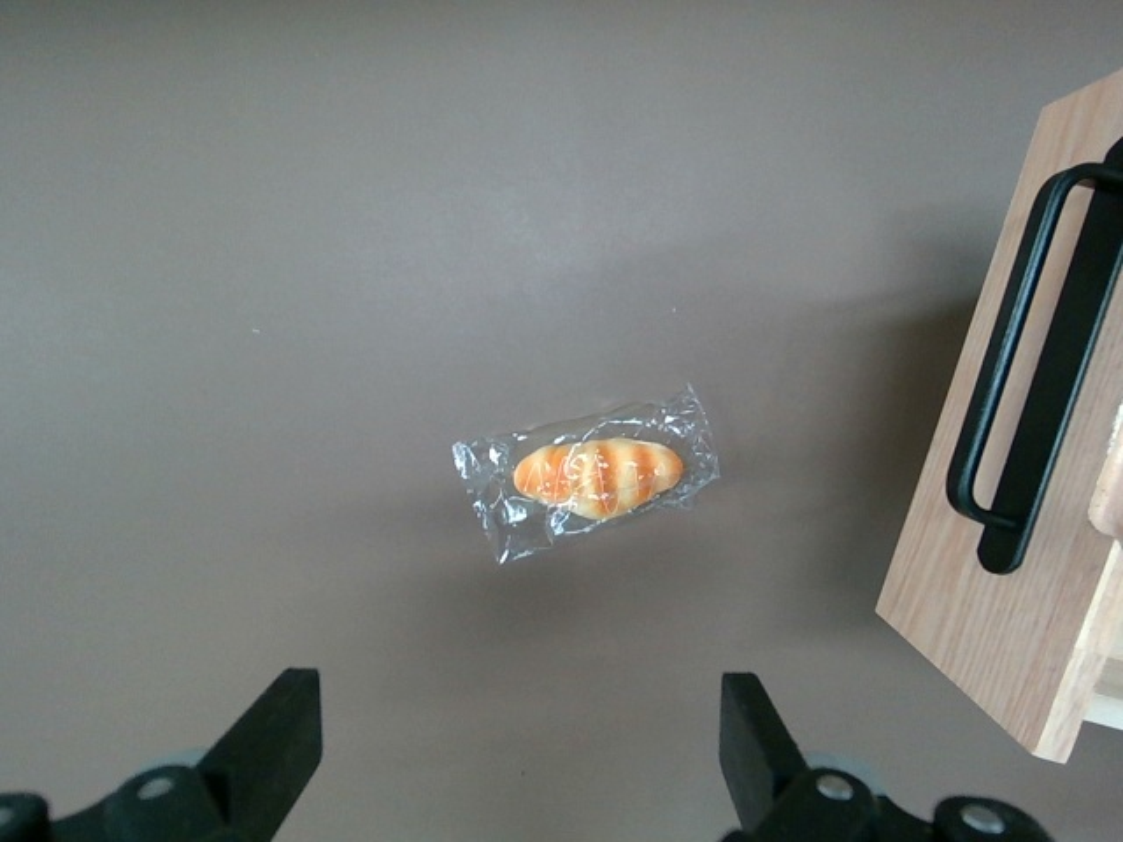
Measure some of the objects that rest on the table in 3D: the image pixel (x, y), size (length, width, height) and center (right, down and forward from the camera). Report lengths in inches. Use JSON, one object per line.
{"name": "plastic wrapped bread", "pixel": [530, 492], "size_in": [7.6, 3.6, 1.5], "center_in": [0.9, 1.7, 20.1]}

